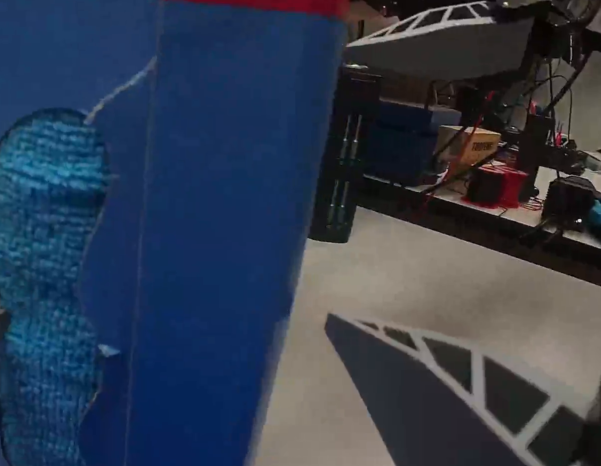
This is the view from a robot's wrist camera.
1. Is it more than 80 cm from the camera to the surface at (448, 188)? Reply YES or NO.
YES
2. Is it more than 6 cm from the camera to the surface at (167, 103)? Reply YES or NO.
YES
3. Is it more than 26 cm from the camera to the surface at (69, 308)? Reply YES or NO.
NO
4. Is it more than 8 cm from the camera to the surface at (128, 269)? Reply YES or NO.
YES
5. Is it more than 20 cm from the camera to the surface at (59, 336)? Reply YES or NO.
NO
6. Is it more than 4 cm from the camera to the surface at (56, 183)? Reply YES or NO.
YES
